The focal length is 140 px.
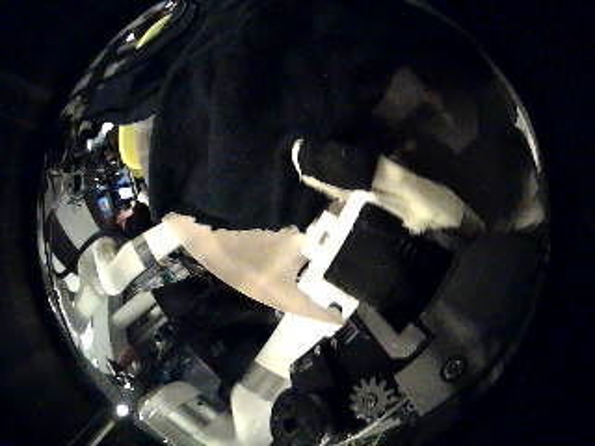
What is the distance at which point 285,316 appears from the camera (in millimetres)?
220

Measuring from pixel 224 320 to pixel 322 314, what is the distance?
306 millimetres

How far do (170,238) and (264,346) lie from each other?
1.242 feet

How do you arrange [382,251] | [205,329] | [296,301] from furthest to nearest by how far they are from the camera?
[205,329] > [296,301] > [382,251]

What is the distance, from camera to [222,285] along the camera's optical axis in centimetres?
33.0

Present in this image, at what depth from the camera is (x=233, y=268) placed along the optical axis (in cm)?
14.3

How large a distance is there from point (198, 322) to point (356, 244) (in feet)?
1.26

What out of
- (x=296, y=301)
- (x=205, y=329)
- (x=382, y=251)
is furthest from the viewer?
(x=205, y=329)

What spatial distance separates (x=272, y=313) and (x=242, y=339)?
10.2cm

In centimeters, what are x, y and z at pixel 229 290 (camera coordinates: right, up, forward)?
(-17.1, -19.4, 33.5)

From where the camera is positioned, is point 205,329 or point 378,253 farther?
point 205,329

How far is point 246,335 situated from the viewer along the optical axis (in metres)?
0.27

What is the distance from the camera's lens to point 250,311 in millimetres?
314

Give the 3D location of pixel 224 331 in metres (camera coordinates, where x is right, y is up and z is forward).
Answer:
(-0.162, -0.265, 0.252)

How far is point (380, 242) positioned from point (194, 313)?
396 millimetres

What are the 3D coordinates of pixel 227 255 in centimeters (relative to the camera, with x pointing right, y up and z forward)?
(-6.8, -3.8, 13.6)

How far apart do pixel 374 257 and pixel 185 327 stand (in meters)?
0.39

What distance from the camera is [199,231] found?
149 mm

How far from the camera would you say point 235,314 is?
0.964 feet

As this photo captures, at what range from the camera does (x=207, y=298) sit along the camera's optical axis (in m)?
0.29

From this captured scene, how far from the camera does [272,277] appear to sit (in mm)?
111

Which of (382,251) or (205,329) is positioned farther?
(205,329)
